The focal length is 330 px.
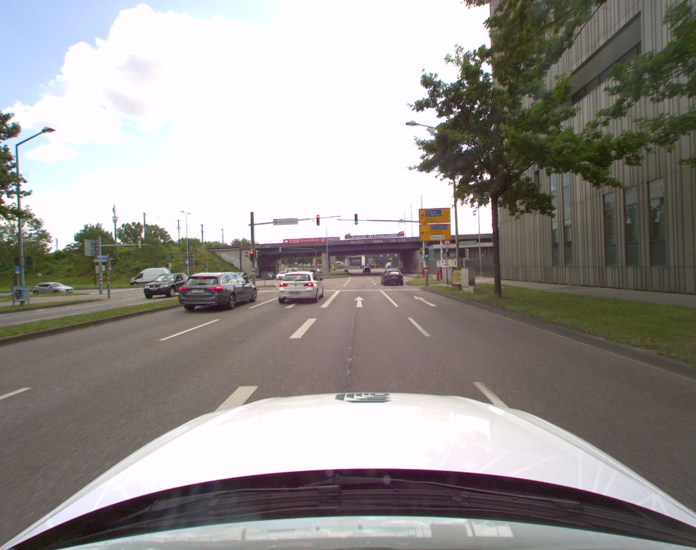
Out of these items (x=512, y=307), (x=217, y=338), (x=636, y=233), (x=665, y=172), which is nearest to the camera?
(x=217, y=338)

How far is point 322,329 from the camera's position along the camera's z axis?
27.9ft

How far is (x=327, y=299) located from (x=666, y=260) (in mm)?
14692

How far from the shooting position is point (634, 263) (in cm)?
1503

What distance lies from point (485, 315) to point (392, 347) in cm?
528

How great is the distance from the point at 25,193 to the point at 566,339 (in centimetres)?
2546

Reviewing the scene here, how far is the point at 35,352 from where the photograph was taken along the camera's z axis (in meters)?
6.51

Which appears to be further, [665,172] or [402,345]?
[665,172]

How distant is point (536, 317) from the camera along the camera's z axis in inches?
344

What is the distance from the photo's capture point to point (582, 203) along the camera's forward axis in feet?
59.8

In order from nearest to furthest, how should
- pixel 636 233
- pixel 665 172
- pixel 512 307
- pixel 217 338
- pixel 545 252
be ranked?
pixel 217 338 → pixel 512 307 → pixel 665 172 → pixel 636 233 → pixel 545 252

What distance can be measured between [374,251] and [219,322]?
6917 cm

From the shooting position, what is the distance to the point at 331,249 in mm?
70022

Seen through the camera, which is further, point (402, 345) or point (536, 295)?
point (536, 295)

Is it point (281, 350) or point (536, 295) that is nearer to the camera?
point (281, 350)

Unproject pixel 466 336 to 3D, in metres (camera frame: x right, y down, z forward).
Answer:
(2.67, 1.35, 7.43)

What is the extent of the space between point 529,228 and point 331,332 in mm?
21855

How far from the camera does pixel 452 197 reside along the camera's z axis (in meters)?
17.1

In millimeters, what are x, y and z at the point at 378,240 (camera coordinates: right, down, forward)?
(6125, -6805, 66342)

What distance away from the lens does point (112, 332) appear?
872 cm

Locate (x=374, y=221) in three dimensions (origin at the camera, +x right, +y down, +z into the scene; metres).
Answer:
(2.16, -4.33, 26.79)

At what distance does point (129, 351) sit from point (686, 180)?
18892 millimetres

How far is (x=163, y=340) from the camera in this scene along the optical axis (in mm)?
7428
